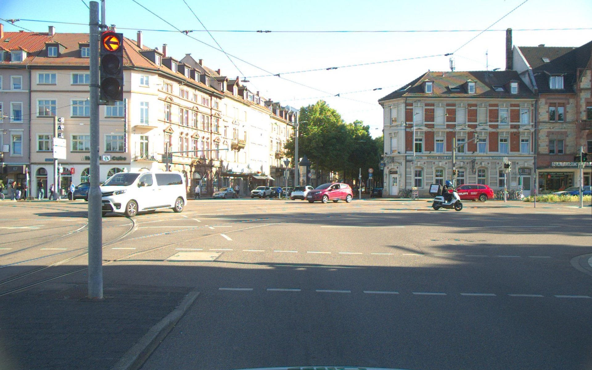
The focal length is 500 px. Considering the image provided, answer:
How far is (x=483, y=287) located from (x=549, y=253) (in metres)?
4.60

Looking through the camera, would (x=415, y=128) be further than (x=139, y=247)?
Yes

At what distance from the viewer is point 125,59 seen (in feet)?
20.2

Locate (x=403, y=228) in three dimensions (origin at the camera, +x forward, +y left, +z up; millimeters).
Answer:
(16620, -3429, -1462)

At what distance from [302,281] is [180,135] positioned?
59.7m

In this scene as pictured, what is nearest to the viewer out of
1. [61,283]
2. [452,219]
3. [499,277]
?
[61,283]

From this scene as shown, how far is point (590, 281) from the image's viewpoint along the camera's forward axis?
810 cm

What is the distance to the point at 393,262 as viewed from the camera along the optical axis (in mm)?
9614

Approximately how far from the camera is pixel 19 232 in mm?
14341

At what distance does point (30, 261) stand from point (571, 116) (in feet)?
203

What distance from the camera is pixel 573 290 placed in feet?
24.1

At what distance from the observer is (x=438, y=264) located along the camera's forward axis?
9488 mm

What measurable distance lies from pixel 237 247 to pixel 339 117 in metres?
60.0

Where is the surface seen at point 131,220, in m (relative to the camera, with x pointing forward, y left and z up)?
(18.79, 6.40, -1.38)

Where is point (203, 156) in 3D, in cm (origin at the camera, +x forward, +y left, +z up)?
(7140, 1400, 353)

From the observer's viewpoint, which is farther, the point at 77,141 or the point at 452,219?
the point at 77,141

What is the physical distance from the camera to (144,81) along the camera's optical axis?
57941 millimetres

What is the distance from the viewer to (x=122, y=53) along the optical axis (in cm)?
628

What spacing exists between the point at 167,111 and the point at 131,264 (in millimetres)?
55531

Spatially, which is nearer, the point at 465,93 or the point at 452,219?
the point at 452,219

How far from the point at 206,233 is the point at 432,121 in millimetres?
47989

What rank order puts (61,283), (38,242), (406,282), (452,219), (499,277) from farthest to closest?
(452,219)
(38,242)
(499,277)
(406,282)
(61,283)

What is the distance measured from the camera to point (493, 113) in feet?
191
